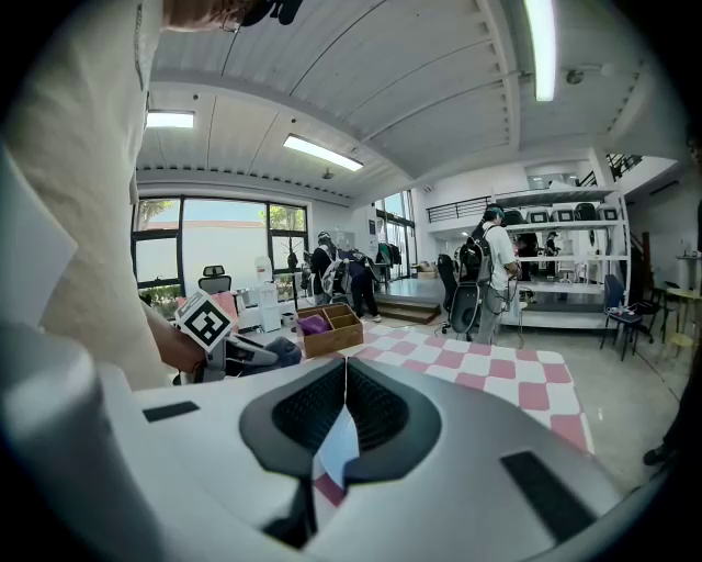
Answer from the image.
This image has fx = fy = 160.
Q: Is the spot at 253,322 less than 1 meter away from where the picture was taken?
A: nope
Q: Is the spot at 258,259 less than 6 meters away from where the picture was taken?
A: yep
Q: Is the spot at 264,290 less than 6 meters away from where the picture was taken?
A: yep
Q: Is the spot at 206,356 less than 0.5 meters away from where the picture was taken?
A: yep
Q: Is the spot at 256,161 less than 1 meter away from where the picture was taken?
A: nope
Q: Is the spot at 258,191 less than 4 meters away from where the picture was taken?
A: yep
